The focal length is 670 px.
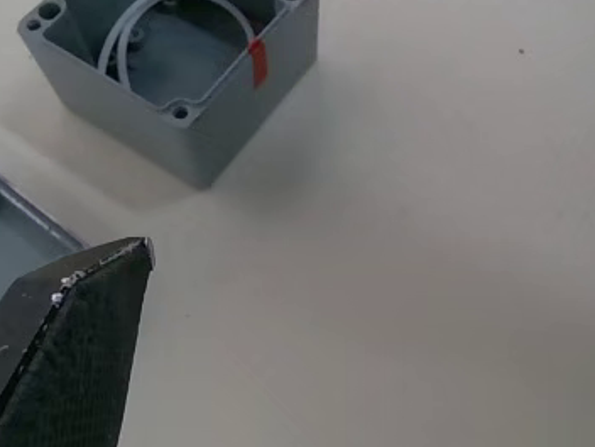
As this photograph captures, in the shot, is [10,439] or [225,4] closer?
[10,439]

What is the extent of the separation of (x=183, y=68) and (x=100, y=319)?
19.4 cm

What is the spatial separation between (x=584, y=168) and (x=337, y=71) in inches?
3.99

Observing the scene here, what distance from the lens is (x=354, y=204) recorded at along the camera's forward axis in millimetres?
240

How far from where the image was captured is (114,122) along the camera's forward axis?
0.791 feet

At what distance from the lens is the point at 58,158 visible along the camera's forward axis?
252 mm

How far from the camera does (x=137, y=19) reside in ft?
0.83

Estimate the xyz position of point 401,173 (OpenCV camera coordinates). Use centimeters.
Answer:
(3.8, -1.8, 24.4)

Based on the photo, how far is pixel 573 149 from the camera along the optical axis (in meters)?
0.25

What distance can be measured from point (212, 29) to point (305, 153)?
0.215 ft

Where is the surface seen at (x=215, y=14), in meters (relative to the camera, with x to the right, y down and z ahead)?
(-0.033, -0.085, 0.269)

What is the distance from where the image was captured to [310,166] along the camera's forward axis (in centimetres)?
24.7

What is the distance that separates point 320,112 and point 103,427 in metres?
0.19

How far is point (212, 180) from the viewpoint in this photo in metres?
0.24

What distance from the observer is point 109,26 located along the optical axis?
25.1cm

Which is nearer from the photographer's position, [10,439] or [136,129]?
[10,439]

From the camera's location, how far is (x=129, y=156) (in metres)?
0.25

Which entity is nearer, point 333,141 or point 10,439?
point 10,439

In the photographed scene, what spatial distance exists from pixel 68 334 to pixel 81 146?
0.20 meters

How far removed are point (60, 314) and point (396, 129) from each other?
0.645 ft

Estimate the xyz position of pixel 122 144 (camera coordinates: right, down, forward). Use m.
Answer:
(-0.066, -0.030, 0.254)
